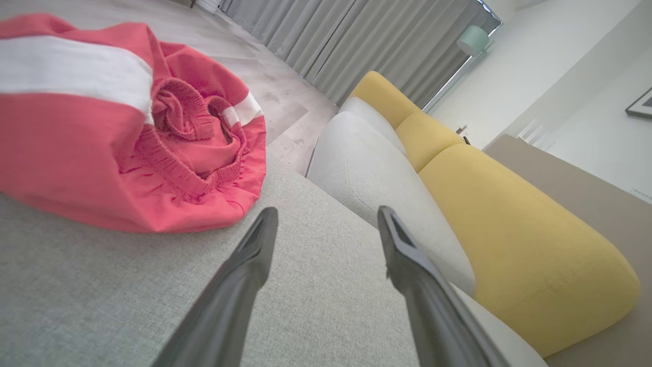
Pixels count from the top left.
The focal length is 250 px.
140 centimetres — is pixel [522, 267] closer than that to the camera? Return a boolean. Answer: True
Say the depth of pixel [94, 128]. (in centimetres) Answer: ~12.1 centimetres.
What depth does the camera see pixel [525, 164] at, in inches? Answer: ~55.1 inches.
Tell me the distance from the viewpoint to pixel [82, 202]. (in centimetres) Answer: ~13.1 centimetres.
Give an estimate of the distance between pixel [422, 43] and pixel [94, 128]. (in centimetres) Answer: ~382.8 centimetres.
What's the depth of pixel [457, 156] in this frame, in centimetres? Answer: ~144.2 centimetres.
